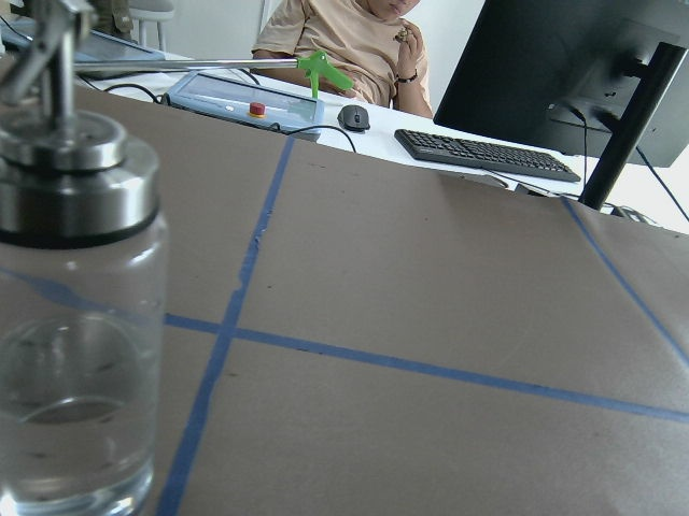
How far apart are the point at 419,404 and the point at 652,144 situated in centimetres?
82.3

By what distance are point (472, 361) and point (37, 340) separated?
0.297 meters

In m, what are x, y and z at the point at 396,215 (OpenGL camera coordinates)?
(0.057, 0.046, -0.556)

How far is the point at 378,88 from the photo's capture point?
151.3 cm

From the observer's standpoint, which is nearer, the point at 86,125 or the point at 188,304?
the point at 86,125

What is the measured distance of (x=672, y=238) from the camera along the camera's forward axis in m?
0.725

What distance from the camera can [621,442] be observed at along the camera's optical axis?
0.342 metres

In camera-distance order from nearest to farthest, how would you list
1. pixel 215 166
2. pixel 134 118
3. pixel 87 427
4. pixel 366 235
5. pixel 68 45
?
pixel 68 45, pixel 87 427, pixel 366 235, pixel 215 166, pixel 134 118

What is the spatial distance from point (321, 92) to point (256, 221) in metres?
0.911

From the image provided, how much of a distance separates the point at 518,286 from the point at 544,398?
15.0 centimetres

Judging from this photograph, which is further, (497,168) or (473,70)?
(497,168)

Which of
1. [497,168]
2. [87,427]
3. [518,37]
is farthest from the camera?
[497,168]

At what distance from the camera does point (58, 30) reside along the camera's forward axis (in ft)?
0.415

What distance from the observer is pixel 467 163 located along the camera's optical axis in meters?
1.085

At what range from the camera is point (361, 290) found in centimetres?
41.6

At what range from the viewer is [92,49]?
102.6cm

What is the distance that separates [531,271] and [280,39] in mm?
1297

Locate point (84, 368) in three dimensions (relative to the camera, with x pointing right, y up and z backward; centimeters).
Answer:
(-8.4, -3.6, -16.0)

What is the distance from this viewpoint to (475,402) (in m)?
0.338

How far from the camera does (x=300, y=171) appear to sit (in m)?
0.589

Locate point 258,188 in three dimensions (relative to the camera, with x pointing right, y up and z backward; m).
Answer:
(-0.092, 0.071, -0.524)

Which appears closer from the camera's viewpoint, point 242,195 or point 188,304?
point 188,304

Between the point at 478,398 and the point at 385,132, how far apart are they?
898 mm
